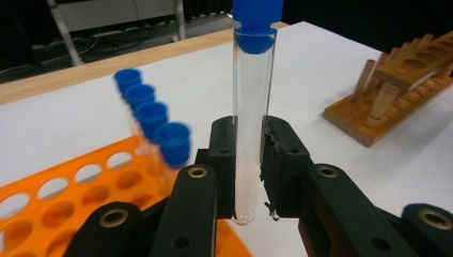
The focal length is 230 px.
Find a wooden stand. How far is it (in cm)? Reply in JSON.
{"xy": [403, 78], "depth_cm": 21.3}
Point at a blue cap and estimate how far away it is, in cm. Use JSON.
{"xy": [173, 132], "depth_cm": 10.9}
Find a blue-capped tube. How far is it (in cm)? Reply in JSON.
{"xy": [255, 13], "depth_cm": 6.1}
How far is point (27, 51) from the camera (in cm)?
126.4
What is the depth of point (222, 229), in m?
0.143
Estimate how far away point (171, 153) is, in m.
0.104
